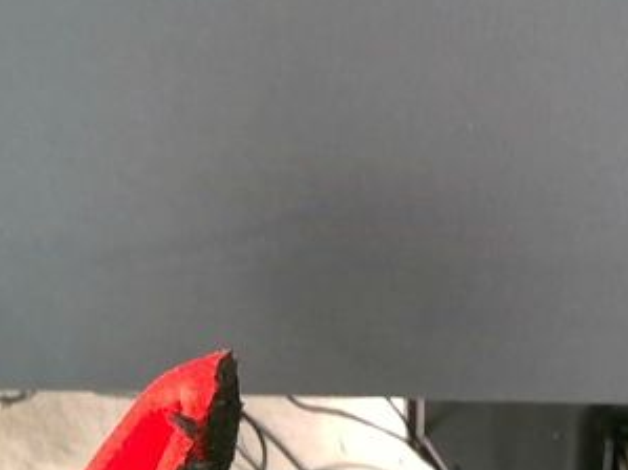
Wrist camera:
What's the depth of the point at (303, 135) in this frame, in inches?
10.8 in
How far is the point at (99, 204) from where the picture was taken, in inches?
11.4 in
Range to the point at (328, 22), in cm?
26.2 cm
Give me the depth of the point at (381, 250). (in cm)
28.4 cm
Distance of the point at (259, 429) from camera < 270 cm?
yes
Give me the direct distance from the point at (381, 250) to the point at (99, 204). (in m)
0.097 m
